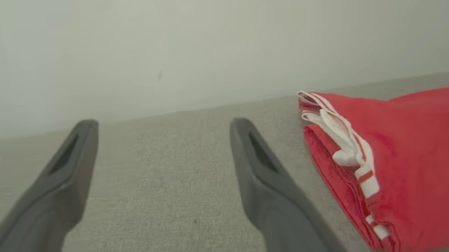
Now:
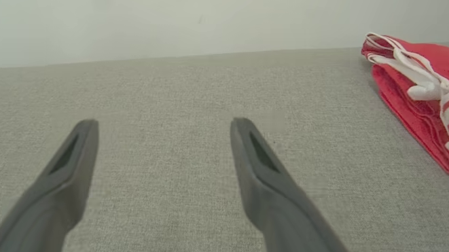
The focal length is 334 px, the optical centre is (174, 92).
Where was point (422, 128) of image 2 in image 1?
[347, 197]
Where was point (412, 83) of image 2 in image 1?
[337, 147]
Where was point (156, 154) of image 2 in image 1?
[90, 251]
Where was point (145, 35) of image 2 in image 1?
[103, 95]
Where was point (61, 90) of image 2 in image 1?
[8, 175]
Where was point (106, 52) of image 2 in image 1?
[67, 115]
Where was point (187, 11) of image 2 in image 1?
[140, 68]
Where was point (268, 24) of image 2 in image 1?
[221, 73]
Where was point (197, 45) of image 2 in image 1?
[155, 99]
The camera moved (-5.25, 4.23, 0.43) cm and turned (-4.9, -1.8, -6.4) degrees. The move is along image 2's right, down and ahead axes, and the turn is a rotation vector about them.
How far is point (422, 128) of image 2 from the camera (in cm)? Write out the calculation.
In image 1: (347, 197)
Lens distortion: small
Without the rotation = (347, 197) rotated by (4.9, 1.8, 6.4) degrees = (345, 187)
Shift in x = 345 - 422 = -77 px
Pixels from centre = 345 - 174 = 171 px
Depth = (focal length × move right - pixels from centre × move ahead) / shift = (334 × (-5.25) - 171 × 0.43) / (-77) = (-1753.5 - 73.53) / (-77) = -1827.03 / (-77) = 23.7 cm
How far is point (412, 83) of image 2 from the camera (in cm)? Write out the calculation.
In image 1: (337, 147)
Lens distortion: small
Without the rotation = (337, 147) rotated by (4.9, 1.8, 6.4) degrees = (342, 137)
Shift in x = 342 - 412 = -70 px
Pixels from centre = 342 - 174 = 168 px
Depth = (focal length × move right - pixels from centre × move ahead) / shift = (334 × (-5.25) - 168 × 0.43) / (-70) = (-1753.5 - 72.24) / (-70) = -1825.74 / (-70) = 26.1 cm
